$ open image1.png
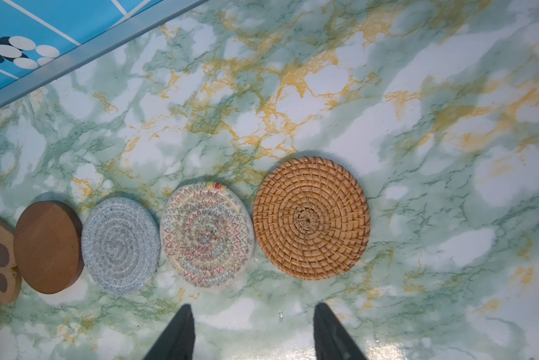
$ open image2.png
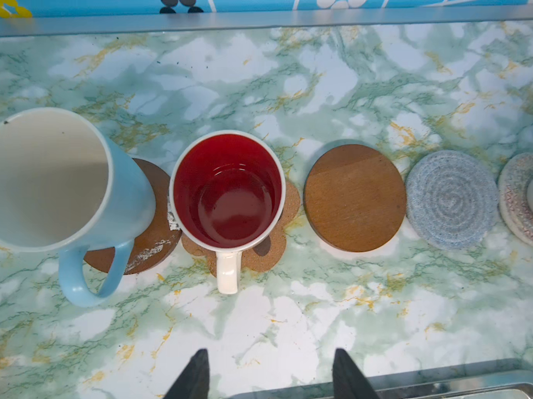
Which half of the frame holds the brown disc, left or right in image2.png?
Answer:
Right
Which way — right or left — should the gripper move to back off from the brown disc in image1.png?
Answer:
Right
